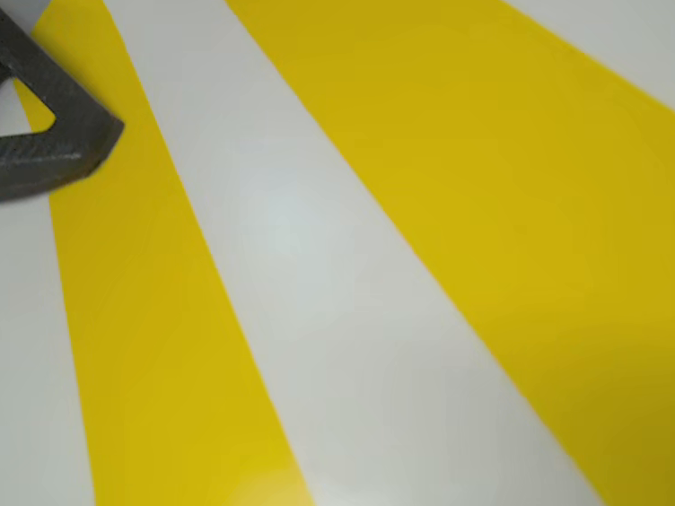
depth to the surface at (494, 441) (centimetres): 6.3
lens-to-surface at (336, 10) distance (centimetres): 11.9
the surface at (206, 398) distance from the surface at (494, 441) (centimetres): 4.1
